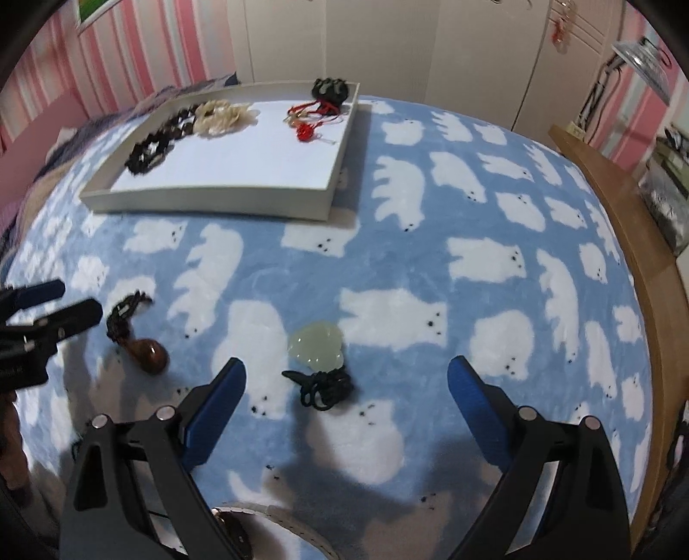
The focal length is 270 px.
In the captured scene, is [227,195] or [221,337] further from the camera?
[227,195]

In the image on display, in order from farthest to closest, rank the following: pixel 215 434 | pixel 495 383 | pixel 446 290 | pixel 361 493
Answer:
1. pixel 446 290
2. pixel 495 383
3. pixel 361 493
4. pixel 215 434

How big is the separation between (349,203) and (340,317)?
0.10 meters

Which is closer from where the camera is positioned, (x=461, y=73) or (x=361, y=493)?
(x=361, y=493)

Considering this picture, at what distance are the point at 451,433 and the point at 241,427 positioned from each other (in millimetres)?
127

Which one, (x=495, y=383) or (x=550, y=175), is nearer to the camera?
(x=495, y=383)

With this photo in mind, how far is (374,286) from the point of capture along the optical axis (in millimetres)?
182

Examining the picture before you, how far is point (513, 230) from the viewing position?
20.9 cm

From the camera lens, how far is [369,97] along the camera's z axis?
1.084 ft

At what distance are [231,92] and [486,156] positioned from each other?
37.6 cm

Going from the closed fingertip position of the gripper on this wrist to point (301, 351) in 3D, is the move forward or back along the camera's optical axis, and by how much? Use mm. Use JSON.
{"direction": "forward", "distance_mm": 26}

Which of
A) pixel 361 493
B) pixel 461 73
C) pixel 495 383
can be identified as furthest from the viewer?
pixel 461 73

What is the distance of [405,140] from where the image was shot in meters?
0.27

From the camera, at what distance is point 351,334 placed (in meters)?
0.17

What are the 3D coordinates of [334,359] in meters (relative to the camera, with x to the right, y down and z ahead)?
(-0.007, 0.046, 0.152)

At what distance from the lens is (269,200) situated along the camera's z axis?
0.19 meters

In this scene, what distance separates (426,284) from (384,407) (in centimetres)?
9.0

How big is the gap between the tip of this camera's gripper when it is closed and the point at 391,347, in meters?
0.04

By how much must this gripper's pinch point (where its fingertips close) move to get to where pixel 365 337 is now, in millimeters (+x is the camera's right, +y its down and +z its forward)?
(11, -2, 35)

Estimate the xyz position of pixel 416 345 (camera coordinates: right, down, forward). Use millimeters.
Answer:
(45, 40, 162)

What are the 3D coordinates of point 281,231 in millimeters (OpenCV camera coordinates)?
(-51, -41, 203)

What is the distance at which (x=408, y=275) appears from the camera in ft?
0.61

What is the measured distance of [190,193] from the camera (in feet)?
0.61

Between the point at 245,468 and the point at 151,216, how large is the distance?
243 millimetres

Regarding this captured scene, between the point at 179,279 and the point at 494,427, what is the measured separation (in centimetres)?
21.8

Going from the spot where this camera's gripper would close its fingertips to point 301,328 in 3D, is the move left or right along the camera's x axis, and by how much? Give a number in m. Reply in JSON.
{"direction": "left", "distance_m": 0.029}

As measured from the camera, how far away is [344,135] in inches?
8.91
